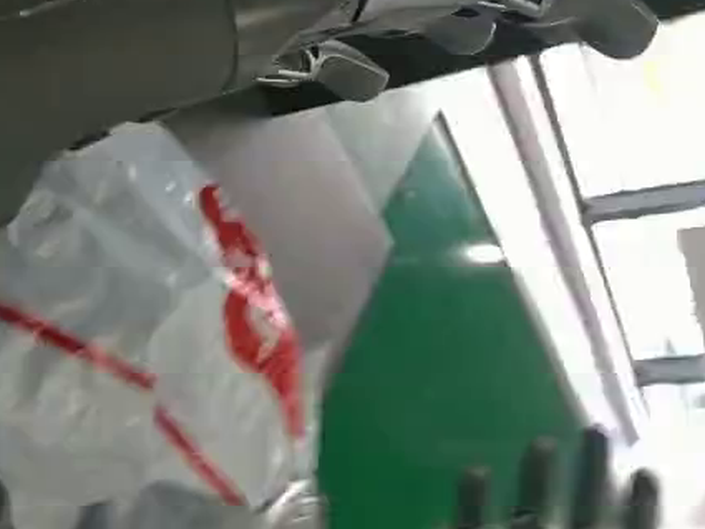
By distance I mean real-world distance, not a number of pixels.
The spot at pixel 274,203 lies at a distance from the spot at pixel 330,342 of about 10.3 cm.
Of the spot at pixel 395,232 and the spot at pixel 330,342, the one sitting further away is the spot at pixel 395,232.
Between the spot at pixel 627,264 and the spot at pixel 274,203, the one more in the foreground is the spot at pixel 274,203.
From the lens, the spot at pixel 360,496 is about 51.3 cm away.
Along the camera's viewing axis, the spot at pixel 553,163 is 318.7 cm out.
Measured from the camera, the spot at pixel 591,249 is 347.2 cm away.
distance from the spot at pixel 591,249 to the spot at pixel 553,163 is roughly 56.3 cm
